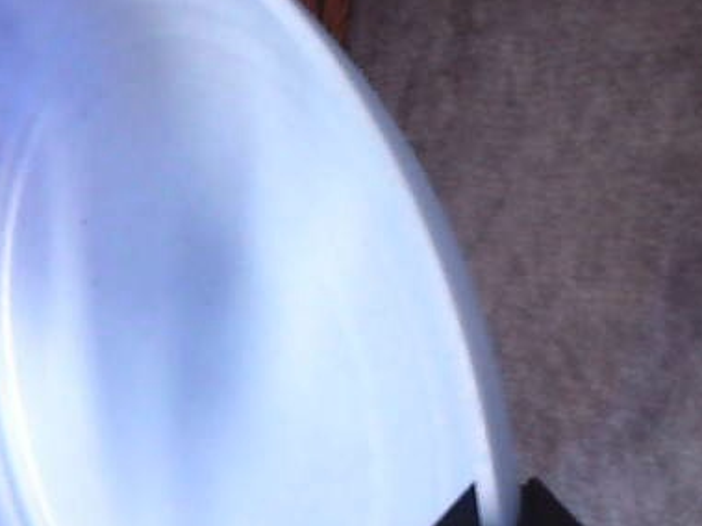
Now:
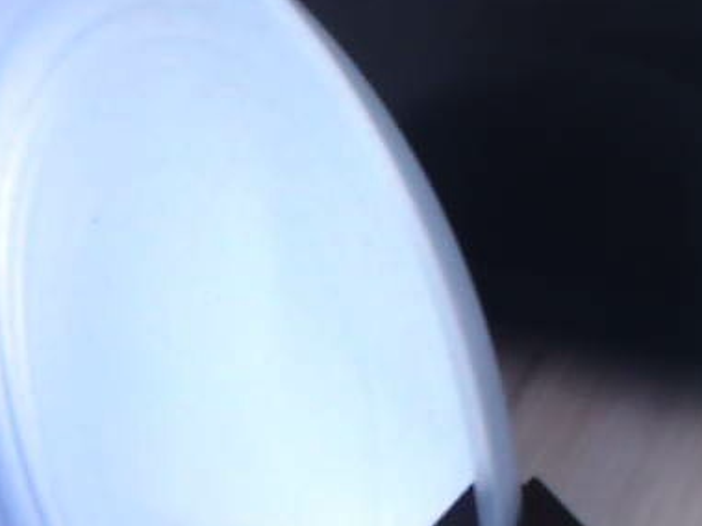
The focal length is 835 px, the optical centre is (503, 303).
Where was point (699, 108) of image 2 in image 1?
out of view
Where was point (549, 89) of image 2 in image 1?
out of view
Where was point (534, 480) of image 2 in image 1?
on the gripper
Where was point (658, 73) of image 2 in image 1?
out of view
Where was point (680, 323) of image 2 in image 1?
out of view
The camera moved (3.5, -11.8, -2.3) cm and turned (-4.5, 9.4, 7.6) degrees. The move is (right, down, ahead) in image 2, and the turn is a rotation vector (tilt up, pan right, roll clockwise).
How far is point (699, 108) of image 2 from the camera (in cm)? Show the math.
In image 1: out of view, so can't triangulate
Estimated depth ≈ 16.8 cm
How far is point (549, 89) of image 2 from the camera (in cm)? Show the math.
In image 1: out of view, so can't triangulate
Estimated depth ≈ 18.5 cm
